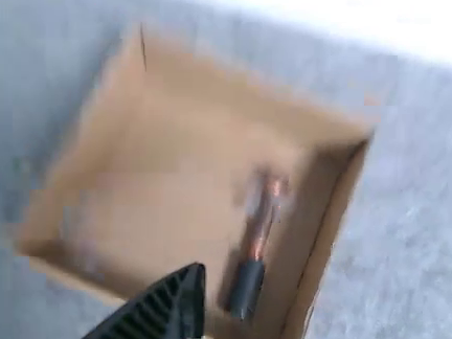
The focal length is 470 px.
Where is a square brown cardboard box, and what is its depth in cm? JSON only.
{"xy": [173, 136], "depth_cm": 32.4}
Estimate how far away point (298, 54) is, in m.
0.356
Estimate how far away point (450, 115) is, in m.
0.353
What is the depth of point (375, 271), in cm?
31.1
